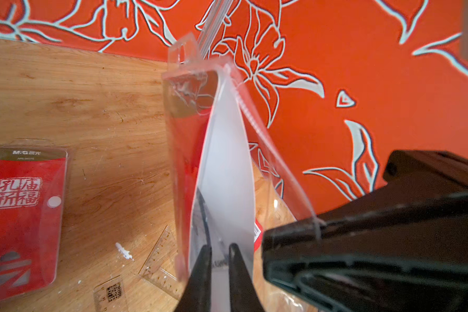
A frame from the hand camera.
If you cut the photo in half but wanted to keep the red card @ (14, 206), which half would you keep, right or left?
left

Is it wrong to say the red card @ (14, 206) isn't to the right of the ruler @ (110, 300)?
no

